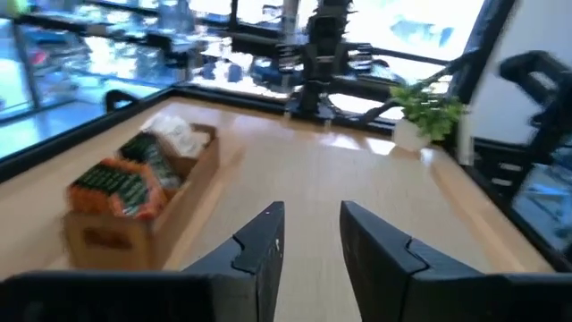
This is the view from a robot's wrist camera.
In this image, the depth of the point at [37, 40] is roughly 2818mm.
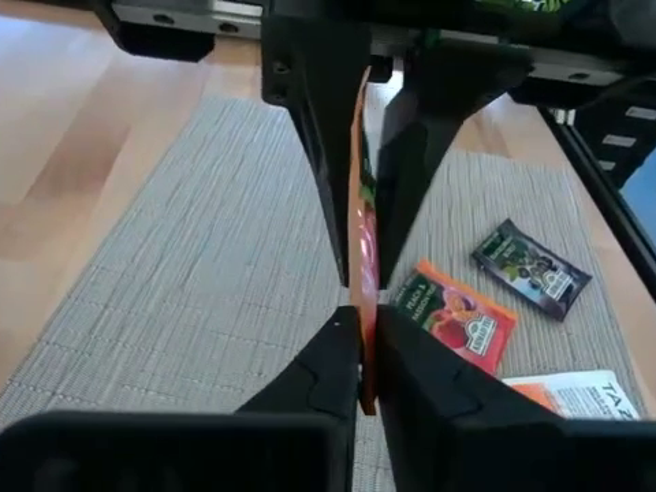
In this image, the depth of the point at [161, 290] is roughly 267mm.
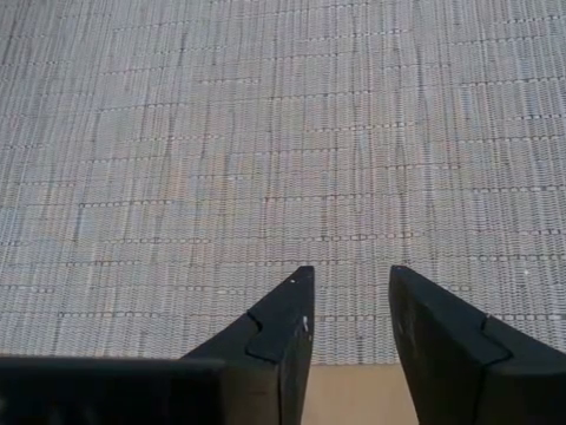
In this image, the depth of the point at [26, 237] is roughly 204mm.
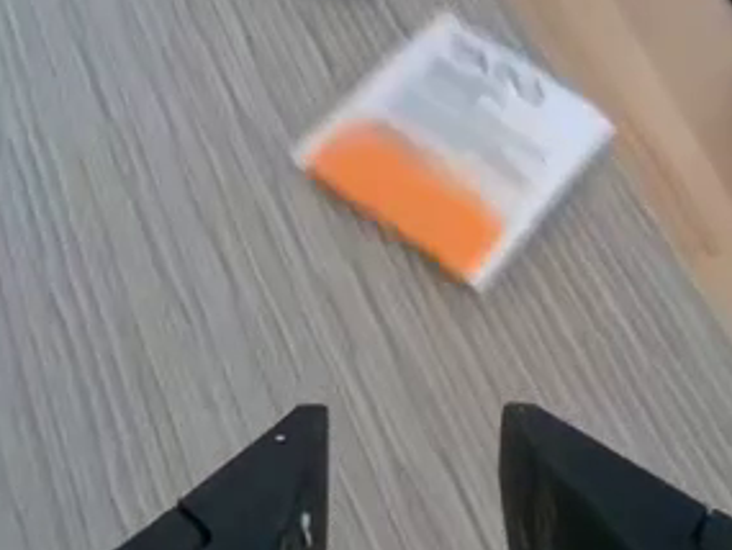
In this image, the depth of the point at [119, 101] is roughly 232mm.
